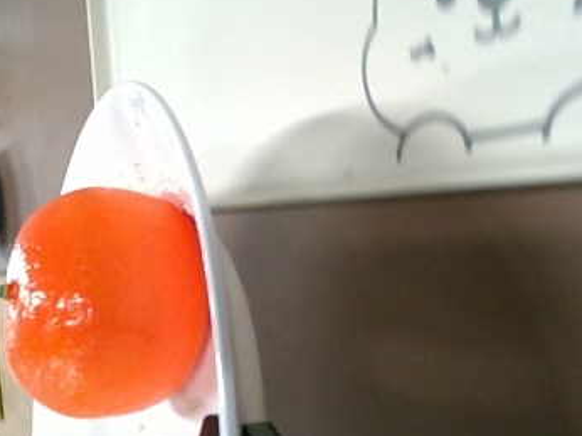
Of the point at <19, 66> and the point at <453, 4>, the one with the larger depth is the point at <19, 66>.
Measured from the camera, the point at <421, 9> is 20.4 centimetres away.
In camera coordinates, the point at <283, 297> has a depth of 28.2 centimetres.
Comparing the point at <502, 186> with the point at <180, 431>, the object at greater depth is the point at <180, 431>.
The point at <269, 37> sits 27.3 centimetres from the camera.
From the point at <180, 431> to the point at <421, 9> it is 16.3 centimetres.
